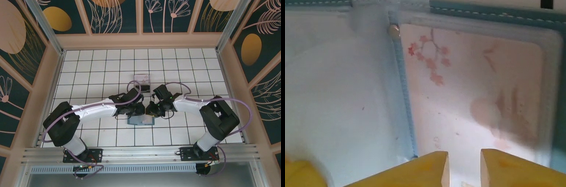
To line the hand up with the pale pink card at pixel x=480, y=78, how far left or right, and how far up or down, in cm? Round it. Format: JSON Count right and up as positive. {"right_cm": 1, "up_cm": 2}
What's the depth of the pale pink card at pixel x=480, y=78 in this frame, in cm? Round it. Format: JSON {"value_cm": 11}
